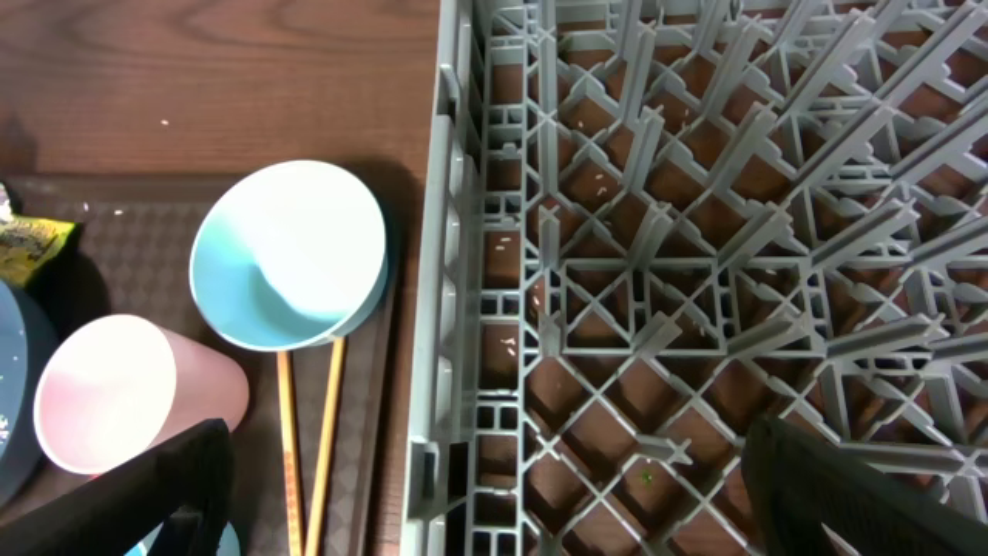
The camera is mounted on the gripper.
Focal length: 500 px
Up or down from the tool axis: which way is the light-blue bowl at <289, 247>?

down

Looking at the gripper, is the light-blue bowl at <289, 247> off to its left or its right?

left

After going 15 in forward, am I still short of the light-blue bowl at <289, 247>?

nope

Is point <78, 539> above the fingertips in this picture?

nope

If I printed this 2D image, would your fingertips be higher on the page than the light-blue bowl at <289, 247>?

nope

